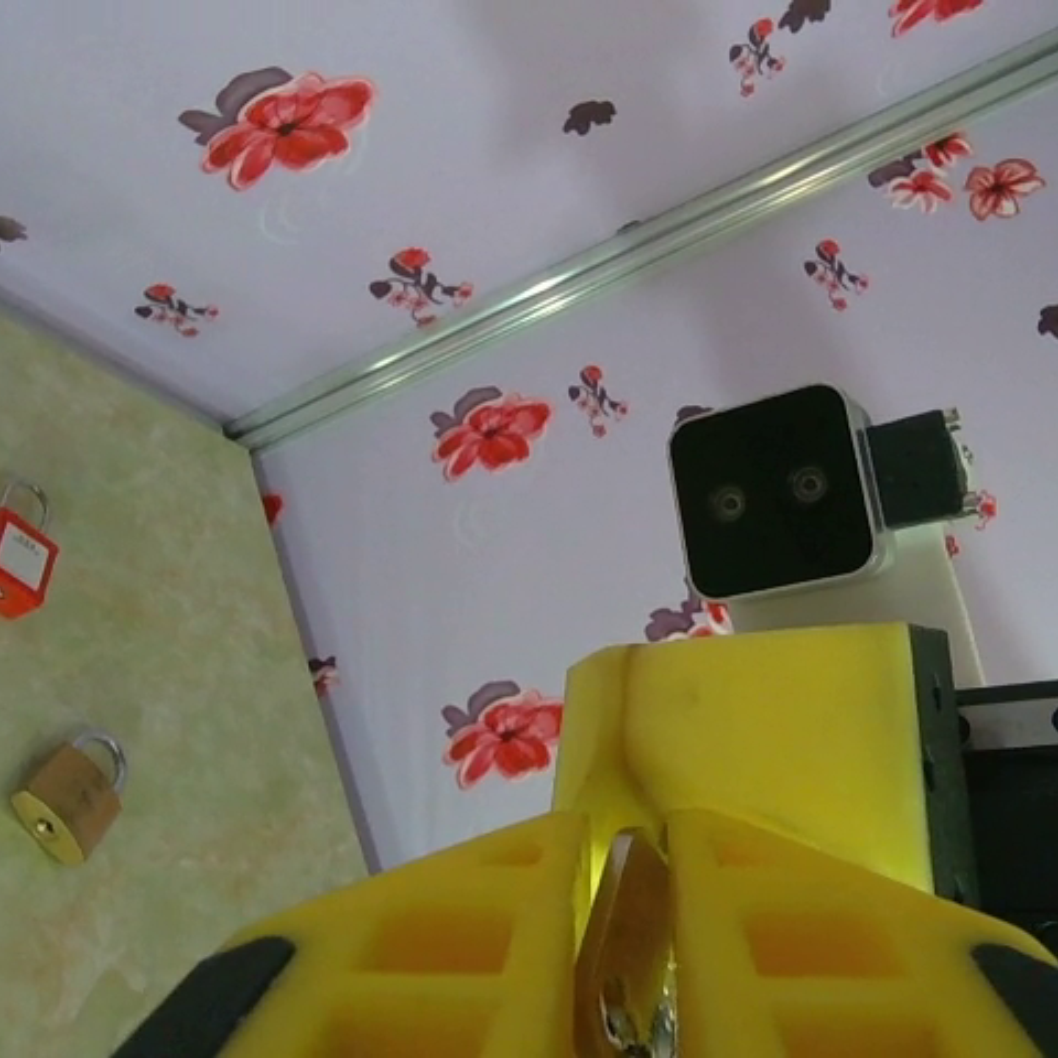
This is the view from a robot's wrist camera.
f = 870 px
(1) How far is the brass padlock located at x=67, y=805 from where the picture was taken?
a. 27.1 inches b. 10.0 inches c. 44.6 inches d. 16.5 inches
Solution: d.
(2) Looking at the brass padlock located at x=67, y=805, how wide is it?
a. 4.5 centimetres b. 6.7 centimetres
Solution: a.
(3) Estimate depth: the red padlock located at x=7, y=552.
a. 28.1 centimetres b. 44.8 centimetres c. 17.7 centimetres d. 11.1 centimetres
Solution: b.
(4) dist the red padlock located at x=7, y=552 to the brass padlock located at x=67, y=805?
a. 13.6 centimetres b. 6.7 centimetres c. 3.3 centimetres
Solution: a.
